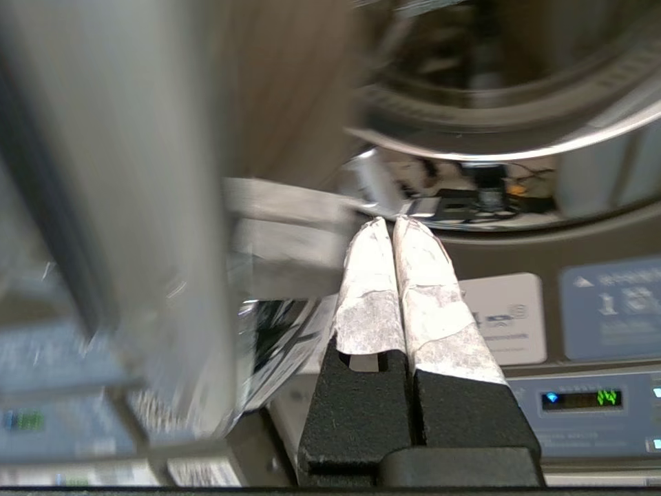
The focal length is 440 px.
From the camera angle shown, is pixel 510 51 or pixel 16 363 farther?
pixel 16 363

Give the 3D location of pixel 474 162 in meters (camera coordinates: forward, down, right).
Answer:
(0.317, -0.061, 0.104)

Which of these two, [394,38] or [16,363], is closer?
[394,38]

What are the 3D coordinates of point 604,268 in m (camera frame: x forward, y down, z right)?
(0.332, 0.016, 0.211)

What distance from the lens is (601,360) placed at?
0.368 metres

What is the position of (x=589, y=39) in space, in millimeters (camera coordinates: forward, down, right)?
(267, -129, 160)

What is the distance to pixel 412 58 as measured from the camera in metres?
0.299

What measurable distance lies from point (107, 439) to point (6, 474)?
22.1cm

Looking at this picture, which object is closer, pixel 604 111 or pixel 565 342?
pixel 604 111

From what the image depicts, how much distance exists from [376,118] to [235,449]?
48.0cm

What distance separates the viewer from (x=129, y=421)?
1.956 feet

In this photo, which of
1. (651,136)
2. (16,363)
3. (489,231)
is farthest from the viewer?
(16,363)

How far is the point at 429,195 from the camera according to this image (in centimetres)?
33.9

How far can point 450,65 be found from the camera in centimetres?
29.5

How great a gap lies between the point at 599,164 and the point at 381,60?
0.545ft

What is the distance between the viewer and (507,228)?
336 millimetres

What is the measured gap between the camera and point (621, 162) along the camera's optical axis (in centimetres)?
29.2

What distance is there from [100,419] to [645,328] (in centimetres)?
63.1

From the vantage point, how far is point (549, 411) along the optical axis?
1.326 feet

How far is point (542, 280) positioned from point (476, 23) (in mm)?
198

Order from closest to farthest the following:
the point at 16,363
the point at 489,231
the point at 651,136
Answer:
the point at 651,136, the point at 489,231, the point at 16,363

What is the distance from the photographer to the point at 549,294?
353mm

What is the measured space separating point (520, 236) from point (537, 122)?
87mm
